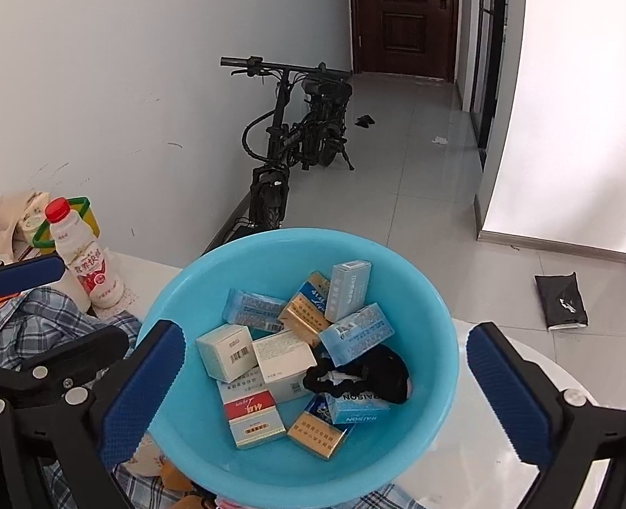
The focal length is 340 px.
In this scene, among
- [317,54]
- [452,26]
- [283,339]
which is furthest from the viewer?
[452,26]

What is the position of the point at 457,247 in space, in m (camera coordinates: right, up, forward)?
(0.687, 0.026, 1.520)

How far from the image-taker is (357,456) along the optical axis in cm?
29.7

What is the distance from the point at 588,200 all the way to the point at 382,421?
1.53 meters

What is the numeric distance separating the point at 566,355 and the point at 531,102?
1004 millimetres

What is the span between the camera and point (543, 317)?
1.17 m

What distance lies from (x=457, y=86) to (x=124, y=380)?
12.753ft

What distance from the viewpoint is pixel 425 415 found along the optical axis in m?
0.24

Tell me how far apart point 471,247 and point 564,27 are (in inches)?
42.77

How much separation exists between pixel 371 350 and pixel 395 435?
0.10m

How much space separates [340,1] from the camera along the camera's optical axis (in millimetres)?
2729

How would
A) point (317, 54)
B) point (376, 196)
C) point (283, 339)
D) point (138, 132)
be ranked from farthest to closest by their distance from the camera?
1. point (317, 54)
2. point (376, 196)
3. point (138, 132)
4. point (283, 339)

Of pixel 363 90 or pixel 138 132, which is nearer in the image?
pixel 138 132

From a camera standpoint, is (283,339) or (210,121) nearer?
(283,339)

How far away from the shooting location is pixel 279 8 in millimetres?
1670

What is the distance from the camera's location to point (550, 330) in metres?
1.12

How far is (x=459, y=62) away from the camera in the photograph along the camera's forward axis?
289.3 cm

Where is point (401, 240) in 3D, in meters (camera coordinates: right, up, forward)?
(0.422, 0.063, 1.588)

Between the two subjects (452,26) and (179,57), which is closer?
(179,57)

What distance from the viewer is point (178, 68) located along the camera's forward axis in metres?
1.08

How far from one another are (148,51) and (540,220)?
1.80 metres

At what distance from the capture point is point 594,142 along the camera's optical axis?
0.99m

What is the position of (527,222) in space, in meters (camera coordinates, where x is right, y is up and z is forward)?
(1.028, 0.135, 1.388)
